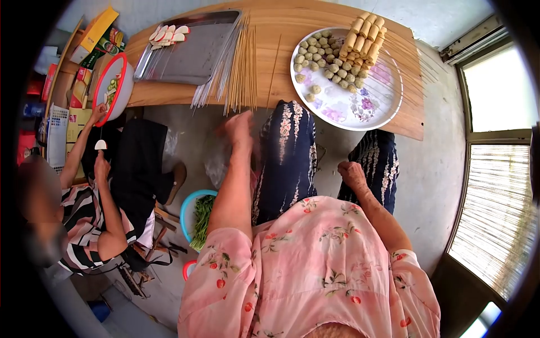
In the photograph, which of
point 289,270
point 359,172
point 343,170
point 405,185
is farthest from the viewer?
point 405,185

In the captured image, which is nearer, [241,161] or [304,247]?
[304,247]

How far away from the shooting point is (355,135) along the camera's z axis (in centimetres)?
77.5

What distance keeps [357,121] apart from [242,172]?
345 mm

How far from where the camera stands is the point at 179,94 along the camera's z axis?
509 mm

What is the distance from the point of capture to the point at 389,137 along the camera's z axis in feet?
1.620

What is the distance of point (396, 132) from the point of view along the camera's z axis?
45.4 cm

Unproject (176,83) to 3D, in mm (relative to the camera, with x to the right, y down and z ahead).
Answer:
(-384, -303, 503)

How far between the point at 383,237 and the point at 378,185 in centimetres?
18.8

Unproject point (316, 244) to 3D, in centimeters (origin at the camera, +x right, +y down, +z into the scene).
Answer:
(5.9, 13.0, 25.9)

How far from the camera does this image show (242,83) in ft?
1.558

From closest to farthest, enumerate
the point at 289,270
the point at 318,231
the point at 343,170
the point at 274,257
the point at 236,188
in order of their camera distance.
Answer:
the point at 289,270, the point at 274,257, the point at 318,231, the point at 236,188, the point at 343,170

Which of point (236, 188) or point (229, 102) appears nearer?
point (236, 188)

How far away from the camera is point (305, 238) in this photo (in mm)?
273

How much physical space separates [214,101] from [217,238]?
16.20 inches

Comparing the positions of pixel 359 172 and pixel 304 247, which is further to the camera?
pixel 359 172

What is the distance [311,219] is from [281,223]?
0.060 metres

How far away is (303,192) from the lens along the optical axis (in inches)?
15.28

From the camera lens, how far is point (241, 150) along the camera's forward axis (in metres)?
0.376

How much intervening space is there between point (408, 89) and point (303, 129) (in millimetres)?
404

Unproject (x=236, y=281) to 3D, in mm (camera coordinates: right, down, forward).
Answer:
(-53, 140, 171)

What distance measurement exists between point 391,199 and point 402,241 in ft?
0.580

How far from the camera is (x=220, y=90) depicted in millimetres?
486
